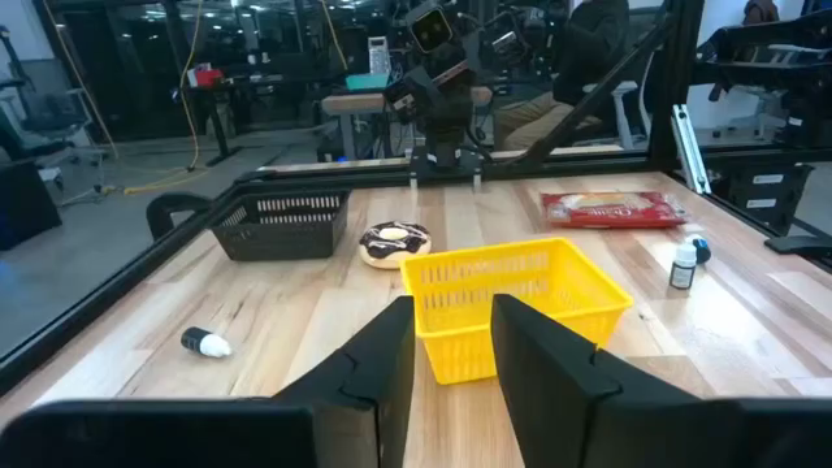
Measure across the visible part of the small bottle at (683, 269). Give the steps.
Physical size ≈ 4.5 cm
Edges: (679, 289), (689, 243)
Apparent size = √((689 - 679)² + (289 - 243)²) = 47 px
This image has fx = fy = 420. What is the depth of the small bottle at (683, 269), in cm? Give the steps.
Distance from the camera = focal length · physical size / apparent size = 420 · 4.5 / 47 = 40.2 cm
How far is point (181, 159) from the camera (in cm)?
489.4
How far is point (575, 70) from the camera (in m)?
2.235
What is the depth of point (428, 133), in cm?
70.7
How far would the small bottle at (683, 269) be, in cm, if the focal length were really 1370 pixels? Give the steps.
Distance from the camera = focal length · physical size / apparent size = 1370 · 4.5 / 47 = 131.2 cm
